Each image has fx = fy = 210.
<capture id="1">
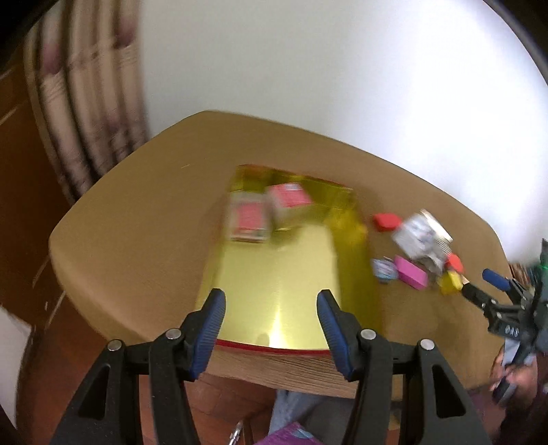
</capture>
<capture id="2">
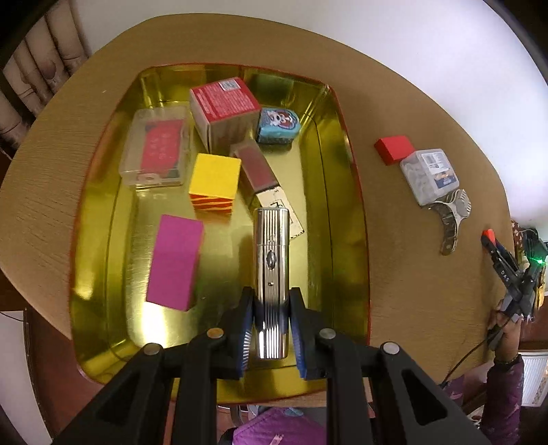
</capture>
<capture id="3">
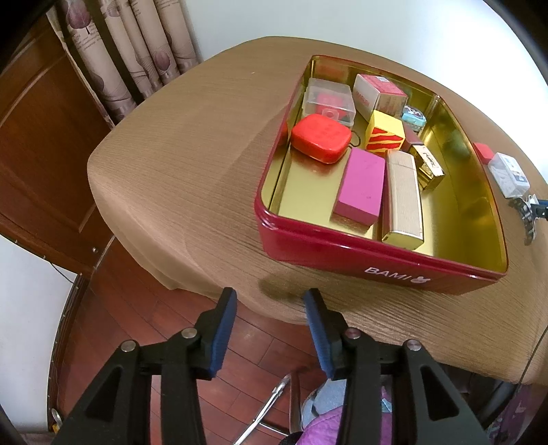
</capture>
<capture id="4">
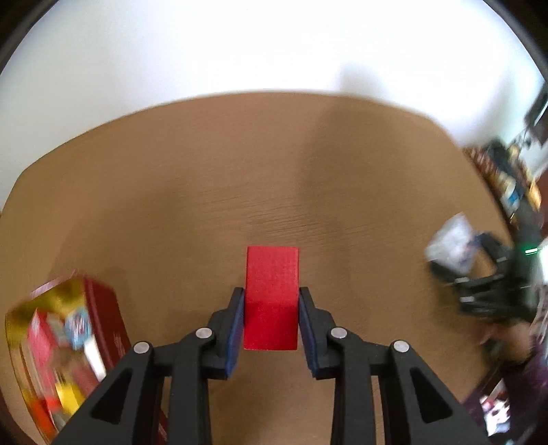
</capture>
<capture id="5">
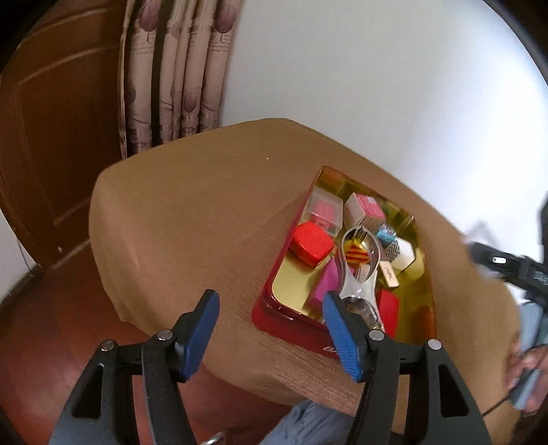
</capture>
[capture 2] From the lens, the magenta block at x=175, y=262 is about 12.1cm away.
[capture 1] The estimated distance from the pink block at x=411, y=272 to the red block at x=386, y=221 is 10.9cm.
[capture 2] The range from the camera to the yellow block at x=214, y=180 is 12.7cm.
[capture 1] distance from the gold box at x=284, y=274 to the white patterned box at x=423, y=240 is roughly 26.6cm
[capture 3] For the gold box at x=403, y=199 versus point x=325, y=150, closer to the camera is the gold box at x=403, y=199.
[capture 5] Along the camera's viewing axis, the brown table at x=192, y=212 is 25.2cm out.
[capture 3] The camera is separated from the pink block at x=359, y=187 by 13.6cm.
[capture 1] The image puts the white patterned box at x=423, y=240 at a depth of 30.7cm.
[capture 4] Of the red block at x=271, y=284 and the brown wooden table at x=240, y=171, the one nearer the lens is the red block.
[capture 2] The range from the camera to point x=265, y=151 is 17.6cm.
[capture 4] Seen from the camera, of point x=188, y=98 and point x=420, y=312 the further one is point x=188, y=98.
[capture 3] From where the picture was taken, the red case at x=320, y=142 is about 15.2cm away.
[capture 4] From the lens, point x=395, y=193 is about 23.5cm away.
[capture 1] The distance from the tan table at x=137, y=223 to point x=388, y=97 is 64.3cm.
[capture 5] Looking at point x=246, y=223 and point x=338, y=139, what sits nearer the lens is point x=246, y=223.
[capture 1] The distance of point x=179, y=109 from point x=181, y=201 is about 52.5cm.
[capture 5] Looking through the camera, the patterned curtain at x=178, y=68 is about 48.6cm away.
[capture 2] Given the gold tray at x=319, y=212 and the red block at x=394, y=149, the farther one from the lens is the red block.
